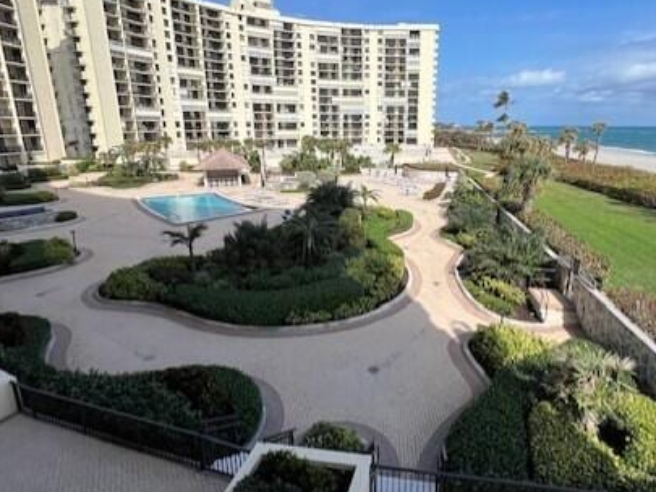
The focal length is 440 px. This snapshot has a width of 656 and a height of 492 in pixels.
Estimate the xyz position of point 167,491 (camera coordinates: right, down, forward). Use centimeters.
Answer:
(-292, 457, 853)

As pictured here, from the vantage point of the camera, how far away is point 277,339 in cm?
1630

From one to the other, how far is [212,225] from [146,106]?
45.6 metres

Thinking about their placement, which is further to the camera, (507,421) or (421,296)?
(421,296)

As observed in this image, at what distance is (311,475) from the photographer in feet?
24.3

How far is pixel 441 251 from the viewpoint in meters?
26.2

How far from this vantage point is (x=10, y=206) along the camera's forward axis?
38.2m

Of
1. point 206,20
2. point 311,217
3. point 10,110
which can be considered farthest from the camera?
point 206,20

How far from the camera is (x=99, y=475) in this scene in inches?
354

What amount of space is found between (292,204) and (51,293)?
2299 centimetres

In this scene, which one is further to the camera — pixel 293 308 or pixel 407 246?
pixel 407 246

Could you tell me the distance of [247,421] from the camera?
36.9ft

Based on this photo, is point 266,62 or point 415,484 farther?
point 266,62

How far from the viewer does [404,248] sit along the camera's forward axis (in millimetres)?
26998

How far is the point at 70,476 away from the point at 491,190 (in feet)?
122

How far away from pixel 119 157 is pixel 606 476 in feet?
223

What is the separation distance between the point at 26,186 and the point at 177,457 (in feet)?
153

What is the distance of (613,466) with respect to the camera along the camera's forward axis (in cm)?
871

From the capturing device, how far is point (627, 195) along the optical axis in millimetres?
38607

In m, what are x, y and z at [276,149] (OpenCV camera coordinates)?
(-8.89, -17.54, 80.25)

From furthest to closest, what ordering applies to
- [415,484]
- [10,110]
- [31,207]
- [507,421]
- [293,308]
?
[10,110] → [31,207] → [293,308] → [507,421] → [415,484]

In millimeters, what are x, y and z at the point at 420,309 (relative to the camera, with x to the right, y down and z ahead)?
(4039, 2723, 18365)

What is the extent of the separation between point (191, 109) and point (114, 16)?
16.0 meters
